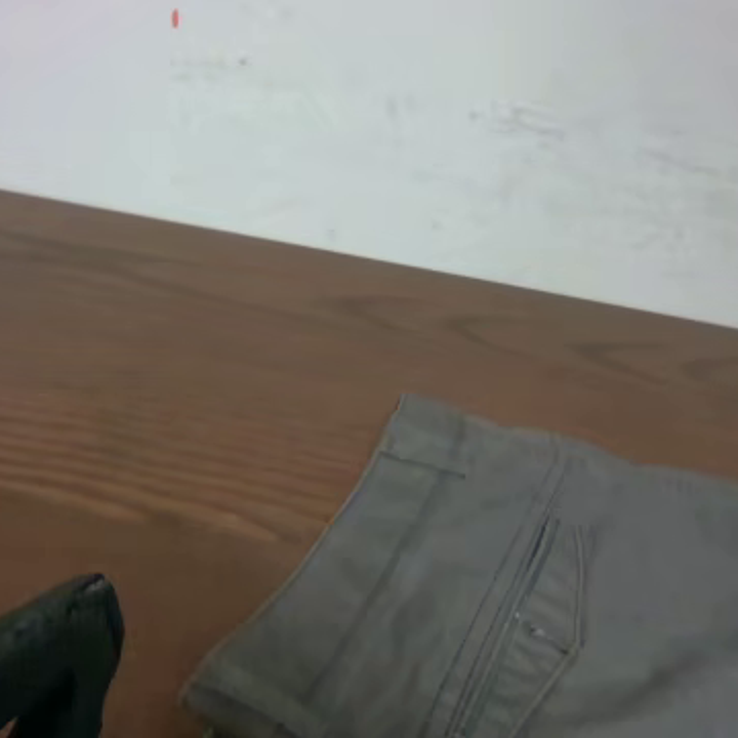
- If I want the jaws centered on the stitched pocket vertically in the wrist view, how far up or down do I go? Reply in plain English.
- You need 17 cm down.
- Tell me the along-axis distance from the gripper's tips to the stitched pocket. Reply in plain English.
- 14 cm more.
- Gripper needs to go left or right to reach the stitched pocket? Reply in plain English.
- Right, that's it.
